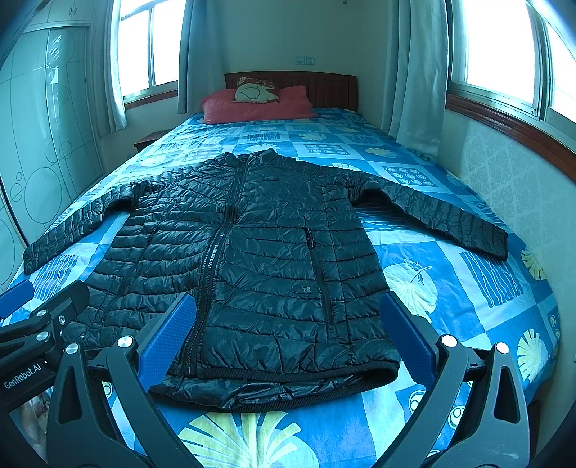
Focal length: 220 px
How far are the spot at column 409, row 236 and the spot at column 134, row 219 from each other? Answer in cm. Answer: 60.2 centimetres
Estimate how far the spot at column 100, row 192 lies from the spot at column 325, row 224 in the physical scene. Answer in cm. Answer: 78.7 centimetres
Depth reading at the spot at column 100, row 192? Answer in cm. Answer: 57.9 centimetres
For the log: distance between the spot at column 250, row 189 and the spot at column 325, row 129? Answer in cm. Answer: 84.8 centimetres
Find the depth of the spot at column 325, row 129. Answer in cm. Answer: 116.4 centimetres
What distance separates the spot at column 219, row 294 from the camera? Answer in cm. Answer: 26.1 centimetres
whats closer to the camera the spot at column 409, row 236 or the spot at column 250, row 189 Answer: the spot at column 409, row 236
